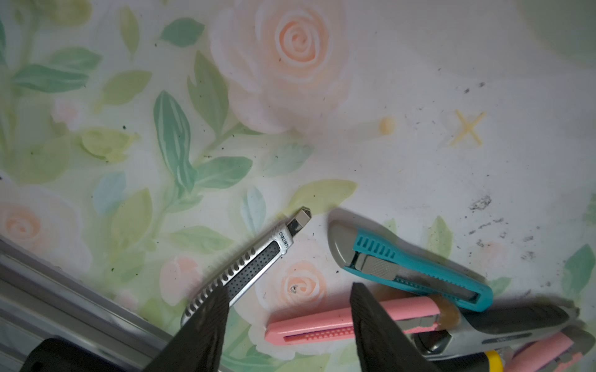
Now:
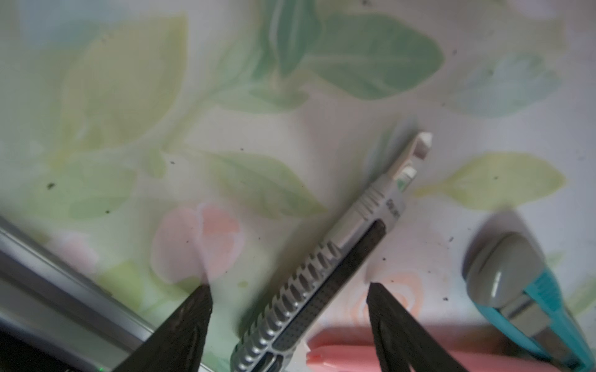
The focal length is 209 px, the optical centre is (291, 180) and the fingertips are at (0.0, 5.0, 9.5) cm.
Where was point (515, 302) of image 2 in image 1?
[359, 259]
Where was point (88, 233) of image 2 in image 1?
[131, 288]
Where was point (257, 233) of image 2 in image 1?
[206, 264]
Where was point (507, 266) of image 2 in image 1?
[337, 240]
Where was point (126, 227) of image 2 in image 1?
[146, 279]
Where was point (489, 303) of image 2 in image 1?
[343, 264]
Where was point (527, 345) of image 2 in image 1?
[400, 286]
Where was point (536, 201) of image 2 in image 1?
[347, 198]
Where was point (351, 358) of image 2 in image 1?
[288, 325]
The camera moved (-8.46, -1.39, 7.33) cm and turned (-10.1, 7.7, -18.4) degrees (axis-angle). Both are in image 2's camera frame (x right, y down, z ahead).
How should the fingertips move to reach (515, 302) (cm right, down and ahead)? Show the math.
Same point in image 1: (359, 259)
Lens distortion: small
Without the rotation = (359, 259) rotated by (10.1, -7.7, 18.4) degrees = (306, 230)
Disparity in x = 306 - 515 = -209 px
Pixels from centre = 306 - 291 = 15 px
Depth = (focal length · move right - pixels from centre · move ahead) / disparity = (209 · (-8.46) - 15 · 7.33) / (-209) = (-1768.14 - 109.95) / (-209) = -1878.09 / (-209) = 9.0 cm
Right of the camera ≈ 9.7 cm
Down from the camera ≈ 4.9 cm
From the fingertips = (right, down, depth) - fingertips = (9.7, 4.9, 9.0) - (0.0, 5.0, 9.5) = (9.7, -0.1, -0.5) cm
Would the fingertips close on that exact spot? no
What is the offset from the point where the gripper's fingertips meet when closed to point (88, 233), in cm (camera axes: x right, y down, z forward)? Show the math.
Same point in image 1: (131, 288)
Lens distortion: small, but non-square pixels can throw off triangulation
Estimated depth ≈ 7.7 cm
Right of the camera = (x - centre x) · depth / focal length = (88 - 291) · 7.7 / 209 = -7.5 cm
Down from the camera = (y - centre y) · depth / focal length = (233 - 180) · 7.7 / 209 = 2.0 cm
From the fingertips = (right, down, depth) - fingertips = (-7.5, 2.0, 7.7) - (0.0, 5.0, 9.5) = (-7.5, -3.0, -1.8) cm
Would the fingertips close on that exact spot? no
